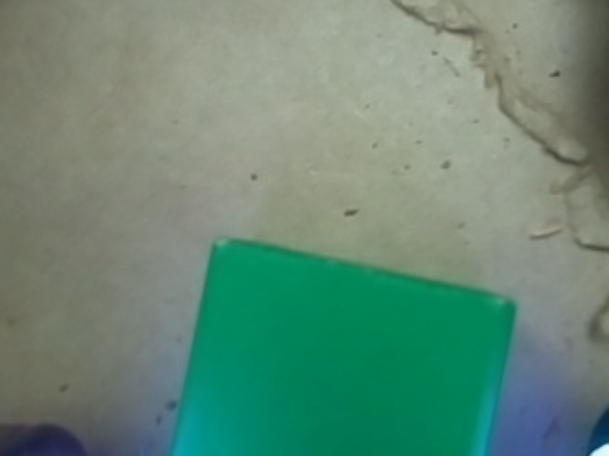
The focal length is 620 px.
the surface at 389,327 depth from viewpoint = 6.9 centimeters
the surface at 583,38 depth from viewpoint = 7.7 centimeters
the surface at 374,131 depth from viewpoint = 8.0 centimeters
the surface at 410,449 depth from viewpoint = 6.8 centimeters
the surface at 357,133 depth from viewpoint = 8.1 centimeters
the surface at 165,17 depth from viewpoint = 8.6 centimeters
